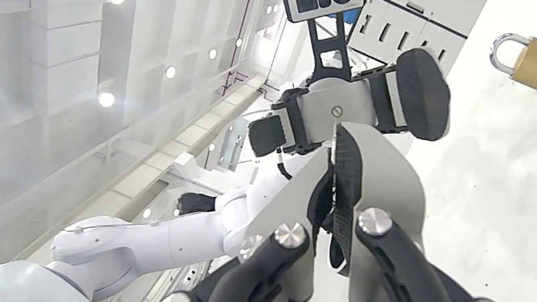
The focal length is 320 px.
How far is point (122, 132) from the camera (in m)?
4.443
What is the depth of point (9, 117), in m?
2.976
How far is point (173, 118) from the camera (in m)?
5.445
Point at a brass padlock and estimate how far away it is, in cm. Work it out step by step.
Pixel: (535, 63)
Opposite edges: (513, 79), (531, 37)
Apparent span = √((531 − 513)² + (79 − 37)²) = 46 px
True span ≈ 4.2 cm
Distance = focal length × true span ÷ apparent span = 320 × 4.2 ÷ 46 = 29.2 cm
